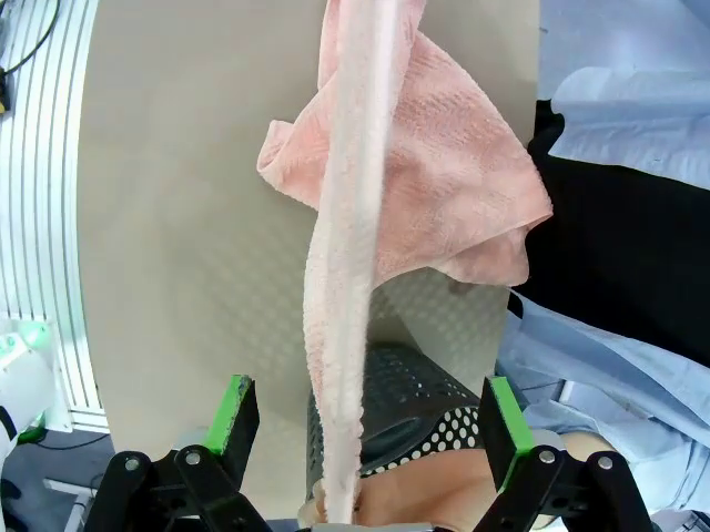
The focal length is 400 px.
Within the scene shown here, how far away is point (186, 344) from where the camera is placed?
0.48m

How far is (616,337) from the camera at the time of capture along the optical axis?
0.37 metres

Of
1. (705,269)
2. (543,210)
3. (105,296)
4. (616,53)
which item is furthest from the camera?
(616,53)

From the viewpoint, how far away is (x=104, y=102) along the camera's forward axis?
37.7 cm

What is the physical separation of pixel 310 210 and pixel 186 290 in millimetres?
181

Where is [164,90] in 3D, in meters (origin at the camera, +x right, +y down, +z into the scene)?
(-0.224, -0.213, 0.392)

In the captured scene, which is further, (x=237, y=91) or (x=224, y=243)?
(x=224, y=243)

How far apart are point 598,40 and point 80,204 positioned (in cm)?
203.5

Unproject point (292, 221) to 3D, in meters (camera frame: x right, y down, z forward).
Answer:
(-0.078, -0.063, 0.468)

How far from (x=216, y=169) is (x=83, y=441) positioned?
176.4cm

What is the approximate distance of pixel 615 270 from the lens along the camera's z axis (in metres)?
0.39

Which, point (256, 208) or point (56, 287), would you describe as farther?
point (56, 287)

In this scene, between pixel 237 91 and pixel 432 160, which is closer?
pixel 237 91

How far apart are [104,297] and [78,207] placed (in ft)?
0.39

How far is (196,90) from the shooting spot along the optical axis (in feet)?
1.32

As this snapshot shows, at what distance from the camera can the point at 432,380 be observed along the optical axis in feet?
1.33

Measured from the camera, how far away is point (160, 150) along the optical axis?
0.41 m

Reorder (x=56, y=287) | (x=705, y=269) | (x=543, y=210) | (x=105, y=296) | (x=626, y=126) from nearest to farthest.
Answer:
(x=705, y=269) < (x=626, y=126) < (x=105, y=296) < (x=543, y=210) < (x=56, y=287)

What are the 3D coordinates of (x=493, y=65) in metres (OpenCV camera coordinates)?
(0.182, -0.281, 0.468)

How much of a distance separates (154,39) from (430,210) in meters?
0.40

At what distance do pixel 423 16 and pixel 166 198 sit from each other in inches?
15.28

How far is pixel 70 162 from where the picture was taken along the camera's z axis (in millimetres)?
504

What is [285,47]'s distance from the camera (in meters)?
0.41
